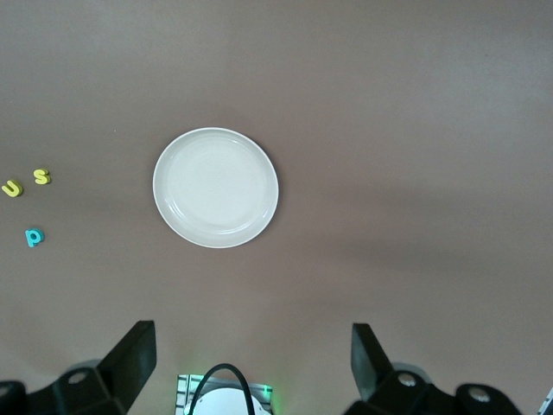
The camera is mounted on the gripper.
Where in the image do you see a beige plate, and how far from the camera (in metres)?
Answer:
x=216, y=188, 0.55 m
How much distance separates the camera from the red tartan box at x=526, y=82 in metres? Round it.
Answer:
no red tartan box visible
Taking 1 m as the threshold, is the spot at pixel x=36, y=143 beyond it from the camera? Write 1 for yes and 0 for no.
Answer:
0
